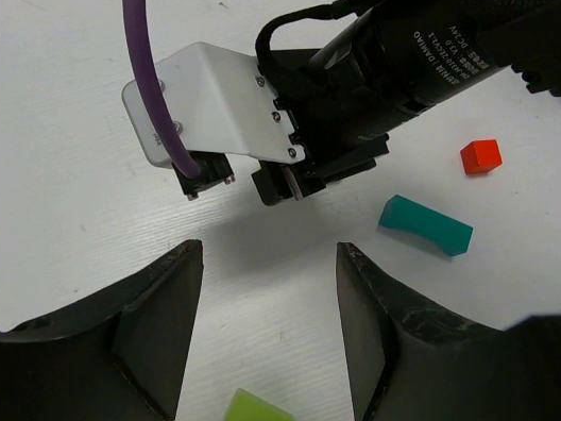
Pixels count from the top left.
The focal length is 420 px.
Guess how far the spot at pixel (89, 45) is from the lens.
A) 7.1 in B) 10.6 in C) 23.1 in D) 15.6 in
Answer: D) 15.6 in
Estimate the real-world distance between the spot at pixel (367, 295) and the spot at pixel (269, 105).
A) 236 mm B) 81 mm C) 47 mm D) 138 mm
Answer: D) 138 mm
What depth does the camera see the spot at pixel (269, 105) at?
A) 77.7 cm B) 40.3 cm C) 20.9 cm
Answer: C) 20.9 cm
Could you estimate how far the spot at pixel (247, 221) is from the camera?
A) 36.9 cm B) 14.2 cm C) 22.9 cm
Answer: A) 36.9 cm
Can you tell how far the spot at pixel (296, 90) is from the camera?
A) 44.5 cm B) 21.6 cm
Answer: B) 21.6 cm
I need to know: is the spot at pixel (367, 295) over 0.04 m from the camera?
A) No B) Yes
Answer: B) Yes
